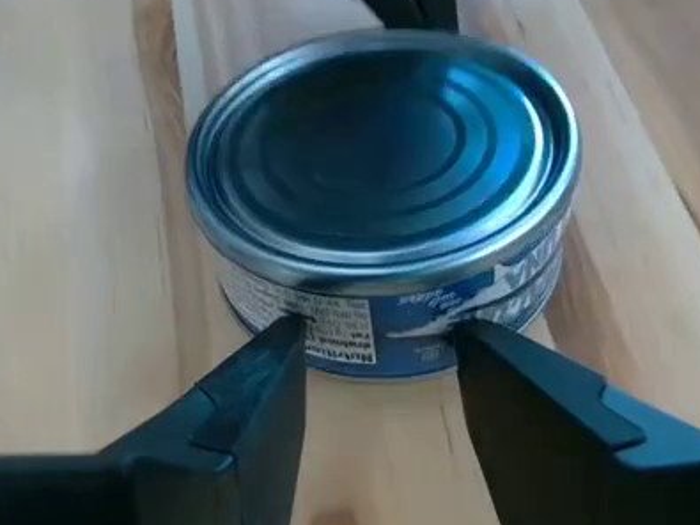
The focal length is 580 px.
To get the tool pointing straight at the tuna can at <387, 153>, which way do I go and by how much?
A. 0.0cm left, then 3.0cm up B. 0.0cm left, then 3.0cm down
-> A
How far away along the pointing direction is the tuna can from the gripper fingertips?
A. 4.1cm B. 1.3cm C. 2.3cm
-> C
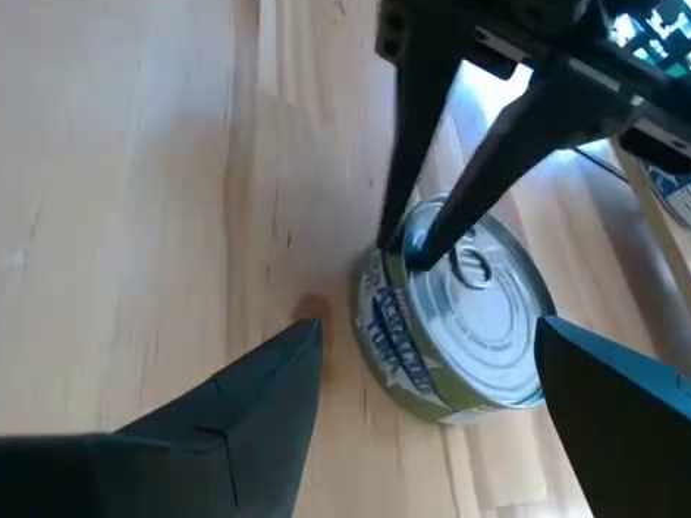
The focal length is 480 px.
How far away along the pointing direction is the silver lid at <480, 300> from the gripper fingertips?
A. 2.9cm B. 12.6cm C. 6.0cm
-> C
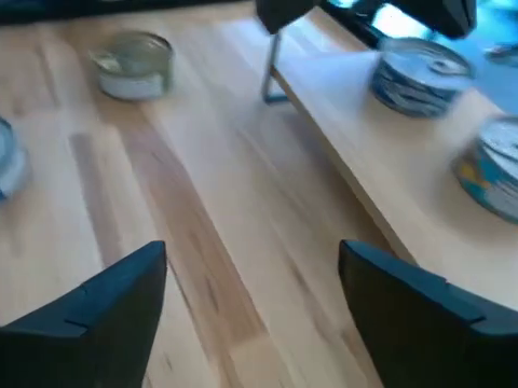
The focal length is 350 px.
How far away along the pointing direction is the silver tin at <133, 58> from the gripper fingertips?
A. 17.5cm B. 28.9cm
-> B
